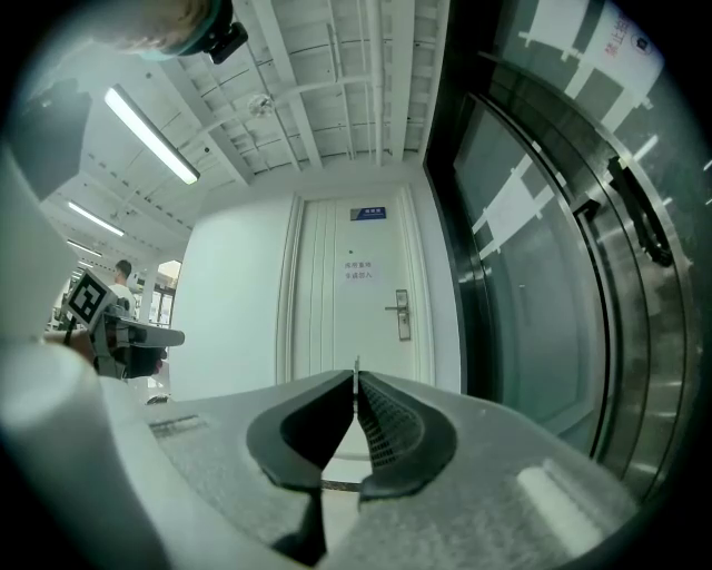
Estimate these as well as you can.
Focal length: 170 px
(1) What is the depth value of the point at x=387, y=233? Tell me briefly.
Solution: The camera is 1.22 meters from the point at x=387, y=233.
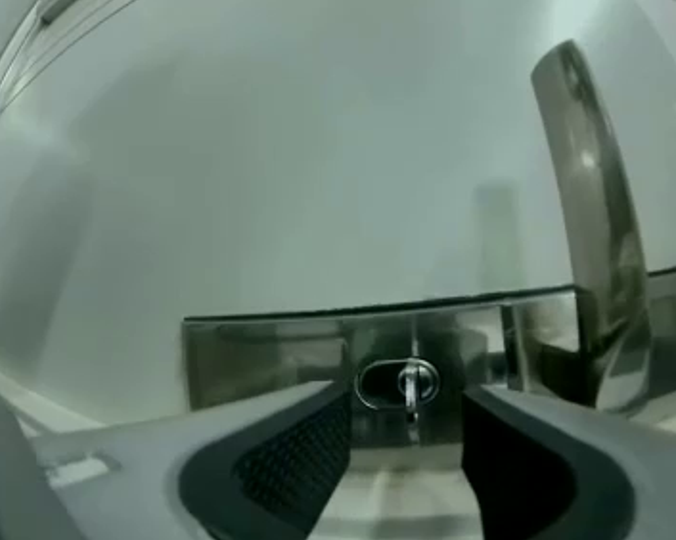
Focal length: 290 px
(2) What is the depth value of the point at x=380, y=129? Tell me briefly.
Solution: The camera is 0.15 meters from the point at x=380, y=129.
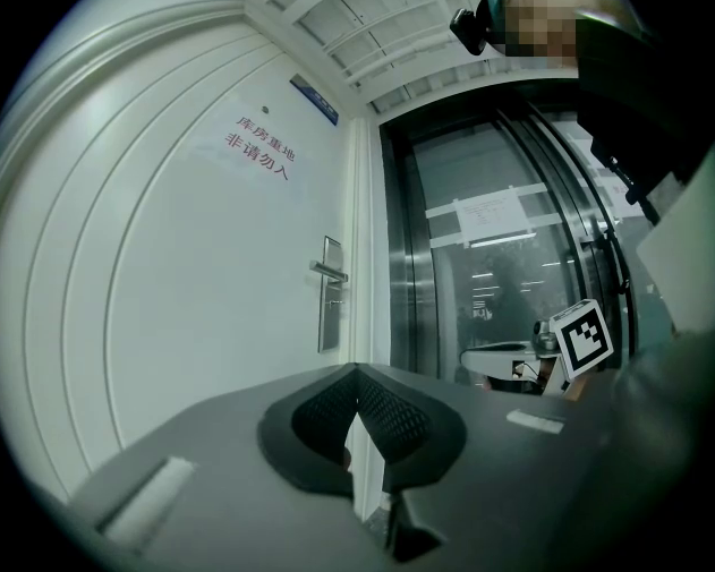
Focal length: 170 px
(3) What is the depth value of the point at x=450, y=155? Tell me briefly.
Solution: The camera is 0.80 meters from the point at x=450, y=155.
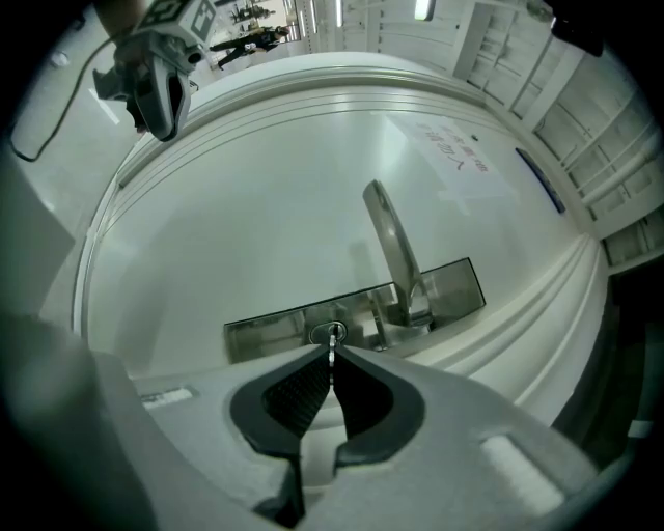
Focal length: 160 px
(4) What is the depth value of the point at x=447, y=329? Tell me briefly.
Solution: The camera is 0.15 meters from the point at x=447, y=329.
